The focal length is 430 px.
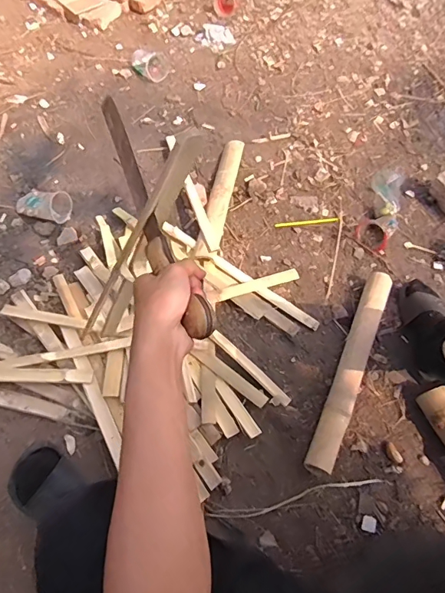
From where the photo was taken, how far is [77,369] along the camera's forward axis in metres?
0.994

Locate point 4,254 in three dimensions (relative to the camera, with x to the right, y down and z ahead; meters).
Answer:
(-0.604, -0.116, 1.198)

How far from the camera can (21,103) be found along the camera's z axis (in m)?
1.533

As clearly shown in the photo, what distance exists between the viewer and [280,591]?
0.432 metres

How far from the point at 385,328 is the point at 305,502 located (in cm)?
48.6

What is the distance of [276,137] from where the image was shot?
1498 mm

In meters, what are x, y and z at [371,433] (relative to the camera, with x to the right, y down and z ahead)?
(0.348, 0.319, 1.004)

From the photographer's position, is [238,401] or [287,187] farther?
[287,187]

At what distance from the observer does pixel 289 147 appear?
1.476m

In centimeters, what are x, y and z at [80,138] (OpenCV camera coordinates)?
(-48.0, -53.4, 145.4)

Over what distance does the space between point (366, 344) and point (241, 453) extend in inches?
16.19

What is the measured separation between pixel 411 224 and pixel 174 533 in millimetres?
1246

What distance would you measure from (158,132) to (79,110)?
0.986 ft

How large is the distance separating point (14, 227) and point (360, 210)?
104.0 cm

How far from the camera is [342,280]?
3.993ft

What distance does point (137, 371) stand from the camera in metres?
0.395

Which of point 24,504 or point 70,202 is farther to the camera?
point 70,202

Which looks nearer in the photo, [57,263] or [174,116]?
[57,263]

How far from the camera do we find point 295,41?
1817 millimetres

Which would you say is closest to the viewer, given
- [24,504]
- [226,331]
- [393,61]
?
[24,504]

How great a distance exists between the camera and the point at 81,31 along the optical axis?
69.12 inches

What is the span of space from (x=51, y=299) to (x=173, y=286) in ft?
2.596

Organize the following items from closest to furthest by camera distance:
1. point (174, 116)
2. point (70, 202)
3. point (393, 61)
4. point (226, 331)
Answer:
point (226, 331)
point (70, 202)
point (174, 116)
point (393, 61)
